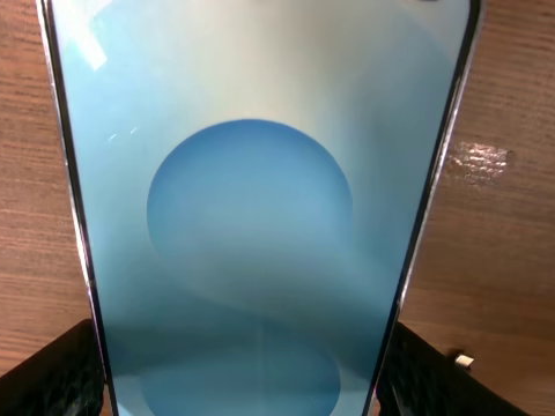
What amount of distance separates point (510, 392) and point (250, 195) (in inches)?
9.34

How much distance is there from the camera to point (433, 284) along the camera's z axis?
0.185m

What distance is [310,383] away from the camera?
91 millimetres

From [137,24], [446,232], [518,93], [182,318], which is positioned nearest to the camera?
[137,24]

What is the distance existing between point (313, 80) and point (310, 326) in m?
0.052

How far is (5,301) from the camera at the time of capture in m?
0.168

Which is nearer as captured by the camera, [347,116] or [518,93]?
[347,116]

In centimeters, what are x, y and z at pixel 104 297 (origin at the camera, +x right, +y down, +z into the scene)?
(-3.7, 1.9, 7.6)

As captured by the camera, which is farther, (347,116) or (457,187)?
(457,187)

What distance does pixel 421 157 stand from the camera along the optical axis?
0.234 feet

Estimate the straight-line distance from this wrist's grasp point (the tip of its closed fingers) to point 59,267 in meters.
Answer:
0.112

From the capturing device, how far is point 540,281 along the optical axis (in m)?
0.189

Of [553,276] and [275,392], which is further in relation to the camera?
[553,276]

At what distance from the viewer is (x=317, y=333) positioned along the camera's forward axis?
0.280 feet

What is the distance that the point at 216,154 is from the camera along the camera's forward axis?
0.222 ft

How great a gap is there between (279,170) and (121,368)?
0.058 meters

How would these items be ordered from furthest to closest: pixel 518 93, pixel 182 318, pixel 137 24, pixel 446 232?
1. pixel 446 232
2. pixel 518 93
3. pixel 182 318
4. pixel 137 24

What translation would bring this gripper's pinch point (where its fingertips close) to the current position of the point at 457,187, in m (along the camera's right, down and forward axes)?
(0.083, -0.042, 0.067)

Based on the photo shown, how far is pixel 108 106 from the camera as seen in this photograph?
63 millimetres

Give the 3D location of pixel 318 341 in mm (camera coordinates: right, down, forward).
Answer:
(9, 30, 86)

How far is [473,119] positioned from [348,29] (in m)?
0.107

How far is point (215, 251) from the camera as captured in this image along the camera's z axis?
7.5 centimetres

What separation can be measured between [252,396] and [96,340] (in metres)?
0.040

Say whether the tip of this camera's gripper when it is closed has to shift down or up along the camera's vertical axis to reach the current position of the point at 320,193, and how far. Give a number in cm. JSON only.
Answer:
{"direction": "up", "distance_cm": 3.7}

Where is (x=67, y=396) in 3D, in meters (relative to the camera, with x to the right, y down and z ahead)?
(-0.045, 0.041, 0.076)

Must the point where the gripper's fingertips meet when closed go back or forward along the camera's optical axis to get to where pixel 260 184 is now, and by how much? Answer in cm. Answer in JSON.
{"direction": "back", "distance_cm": 2.4}
